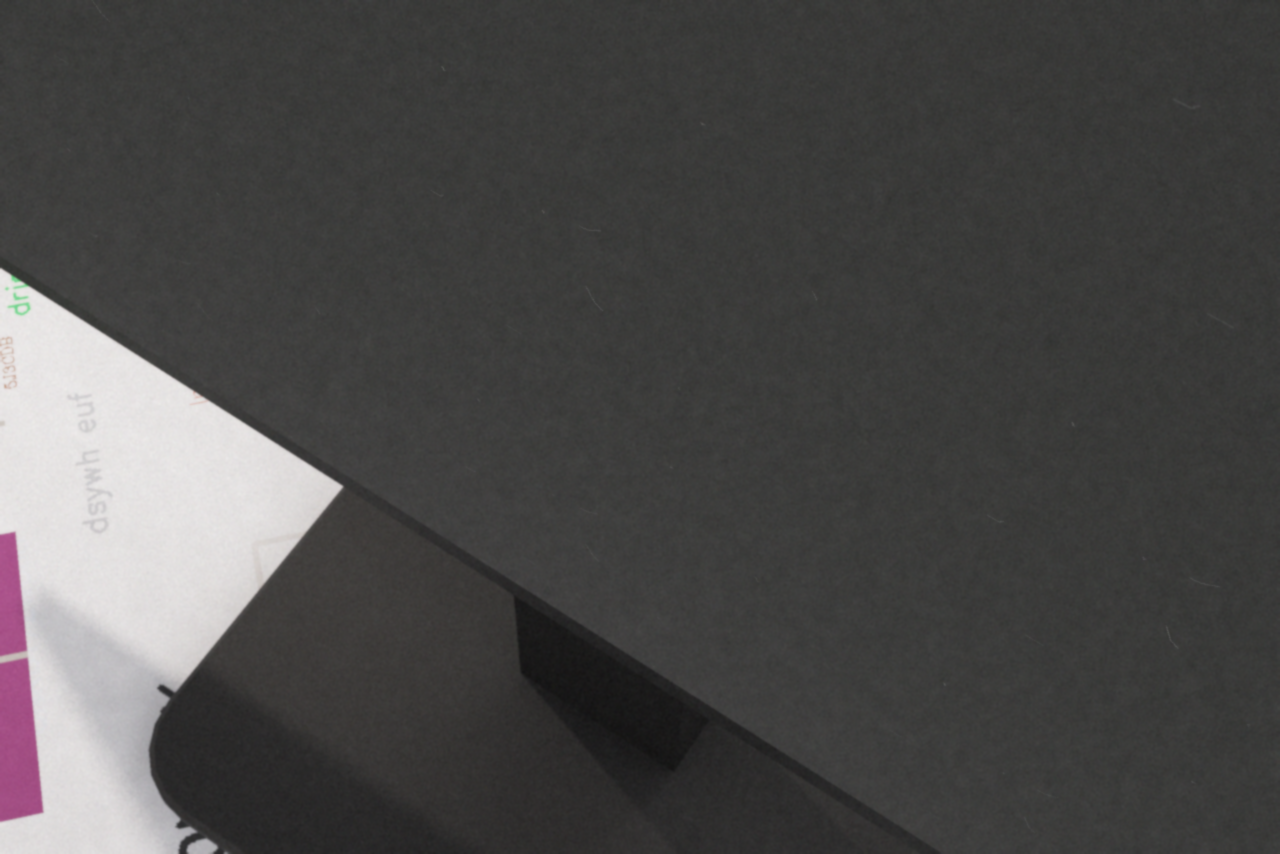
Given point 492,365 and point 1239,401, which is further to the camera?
point 492,365

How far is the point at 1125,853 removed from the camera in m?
0.389

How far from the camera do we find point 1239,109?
20.9cm

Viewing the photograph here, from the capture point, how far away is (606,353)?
0.348 metres

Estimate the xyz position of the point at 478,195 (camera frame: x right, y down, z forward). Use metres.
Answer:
(-0.027, -0.039, 0.329)

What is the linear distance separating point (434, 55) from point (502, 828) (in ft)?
1.022

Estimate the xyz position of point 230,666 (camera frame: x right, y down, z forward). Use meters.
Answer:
(-0.123, 0.072, 0.579)

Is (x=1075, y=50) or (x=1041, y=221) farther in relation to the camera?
(x=1041, y=221)

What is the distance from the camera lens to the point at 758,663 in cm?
42.6

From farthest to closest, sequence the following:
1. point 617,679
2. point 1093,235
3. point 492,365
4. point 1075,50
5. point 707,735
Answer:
point 707,735
point 617,679
point 492,365
point 1093,235
point 1075,50

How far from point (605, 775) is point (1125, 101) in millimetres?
381

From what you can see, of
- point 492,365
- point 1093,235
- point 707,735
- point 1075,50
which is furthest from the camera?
point 707,735

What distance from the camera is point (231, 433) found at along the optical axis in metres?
0.626

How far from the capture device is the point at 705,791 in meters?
0.565

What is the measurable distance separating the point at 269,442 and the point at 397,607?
3.01 inches

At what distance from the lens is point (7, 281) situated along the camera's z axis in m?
0.649

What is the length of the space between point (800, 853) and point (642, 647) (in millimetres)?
126

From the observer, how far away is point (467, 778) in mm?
565

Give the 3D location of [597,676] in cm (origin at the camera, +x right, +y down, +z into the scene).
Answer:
(-1.2, 6.9, 53.8)

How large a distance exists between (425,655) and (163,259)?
179 mm

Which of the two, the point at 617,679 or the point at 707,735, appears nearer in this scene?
the point at 617,679

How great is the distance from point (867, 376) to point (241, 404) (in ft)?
0.794

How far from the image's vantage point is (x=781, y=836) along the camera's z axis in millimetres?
560
